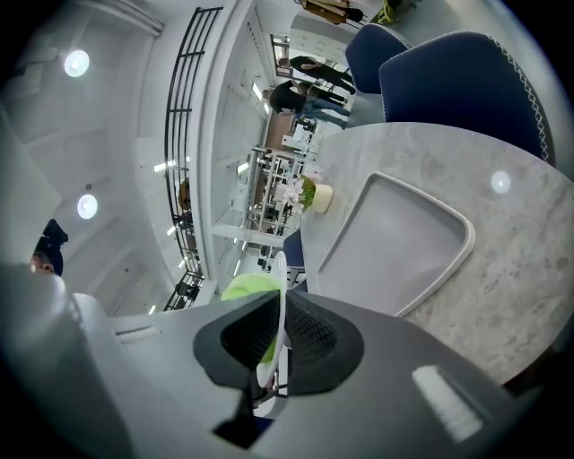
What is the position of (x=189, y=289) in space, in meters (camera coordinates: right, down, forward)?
(-3.478, 2.333, 4.139)

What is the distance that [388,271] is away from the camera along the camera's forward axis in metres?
0.208

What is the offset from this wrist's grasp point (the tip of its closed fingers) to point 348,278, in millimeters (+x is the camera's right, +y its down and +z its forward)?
(174, 83, 214)

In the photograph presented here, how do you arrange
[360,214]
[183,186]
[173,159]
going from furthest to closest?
[183,186] → [173,159] → [360,214]

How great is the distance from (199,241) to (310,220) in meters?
3.640

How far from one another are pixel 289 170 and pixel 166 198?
12.119ft

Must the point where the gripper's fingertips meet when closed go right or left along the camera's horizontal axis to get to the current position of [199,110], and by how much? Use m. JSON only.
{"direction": "left", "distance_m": 1.536}

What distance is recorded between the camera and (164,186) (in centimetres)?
303.3

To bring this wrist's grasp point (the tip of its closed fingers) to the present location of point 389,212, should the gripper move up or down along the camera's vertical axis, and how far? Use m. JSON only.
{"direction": "up", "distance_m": 0.079}

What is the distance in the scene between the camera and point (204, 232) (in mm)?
3335

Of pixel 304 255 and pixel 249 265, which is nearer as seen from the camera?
pixel 304 255

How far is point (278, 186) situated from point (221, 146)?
167.4 centimetres

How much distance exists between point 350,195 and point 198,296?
527.5 cm

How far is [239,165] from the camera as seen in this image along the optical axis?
4016mm

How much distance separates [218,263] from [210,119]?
4.117m

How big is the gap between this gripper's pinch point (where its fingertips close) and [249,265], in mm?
5965

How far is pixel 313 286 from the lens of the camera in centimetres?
53.8

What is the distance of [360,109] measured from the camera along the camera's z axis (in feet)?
4.981

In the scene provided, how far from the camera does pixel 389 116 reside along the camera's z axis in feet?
0.878

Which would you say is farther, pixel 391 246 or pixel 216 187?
pixel 216 187

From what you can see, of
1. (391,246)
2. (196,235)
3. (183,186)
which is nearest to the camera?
(391,246)

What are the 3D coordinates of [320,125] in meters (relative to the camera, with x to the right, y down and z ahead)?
(1.239, -3.428, 3.896)

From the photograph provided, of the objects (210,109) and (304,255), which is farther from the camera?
(210,109)

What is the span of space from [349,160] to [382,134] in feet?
0.584

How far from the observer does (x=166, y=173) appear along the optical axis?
258.2 cm

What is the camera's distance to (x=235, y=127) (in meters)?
3.031

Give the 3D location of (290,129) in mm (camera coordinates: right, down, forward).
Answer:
(255, -4074, 5015)
